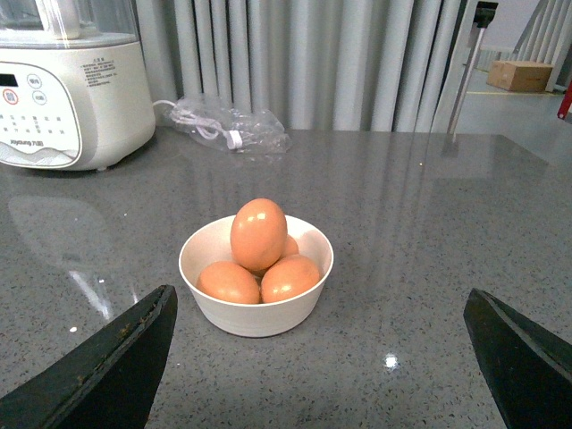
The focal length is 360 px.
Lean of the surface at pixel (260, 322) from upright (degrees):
16
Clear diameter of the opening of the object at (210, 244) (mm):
111
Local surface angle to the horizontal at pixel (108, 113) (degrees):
89
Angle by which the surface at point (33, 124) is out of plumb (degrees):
1
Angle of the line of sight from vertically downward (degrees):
60
